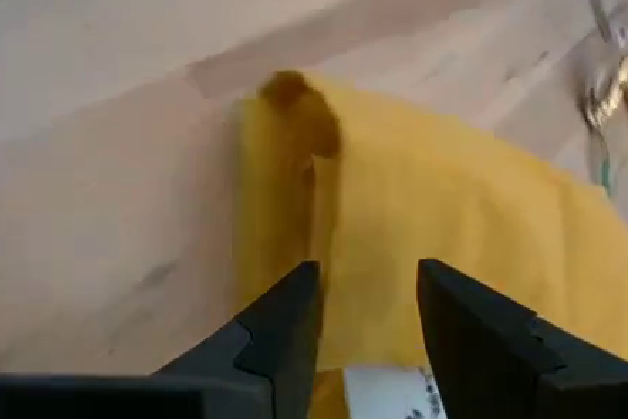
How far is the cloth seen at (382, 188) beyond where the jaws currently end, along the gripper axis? 2.5cm
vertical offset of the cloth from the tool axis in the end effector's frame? Up by 1.5cm
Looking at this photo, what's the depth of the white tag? 12.8cm
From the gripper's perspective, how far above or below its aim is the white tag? Down by 4.6cm
